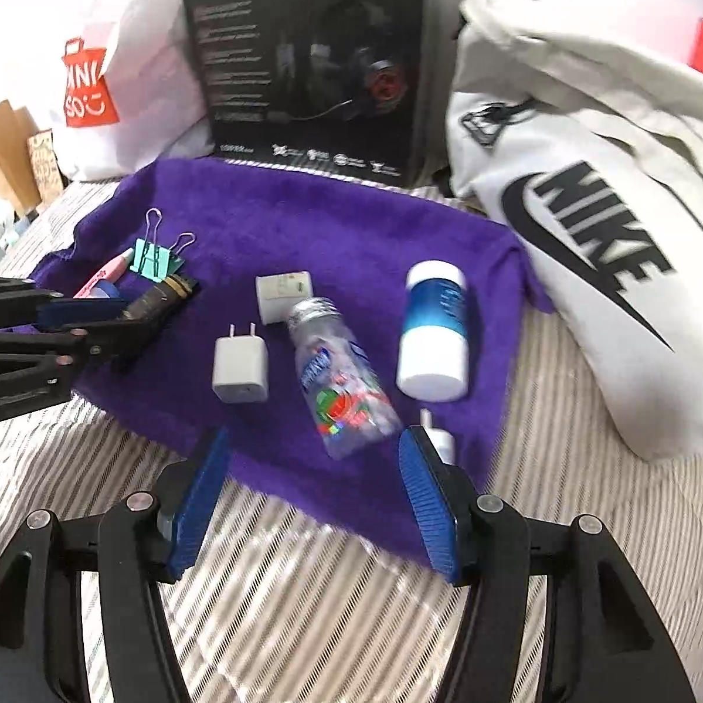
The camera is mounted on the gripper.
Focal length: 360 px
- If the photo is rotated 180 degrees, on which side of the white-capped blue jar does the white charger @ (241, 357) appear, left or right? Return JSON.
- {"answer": "right"}
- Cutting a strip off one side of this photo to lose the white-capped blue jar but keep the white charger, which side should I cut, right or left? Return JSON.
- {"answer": "right"}
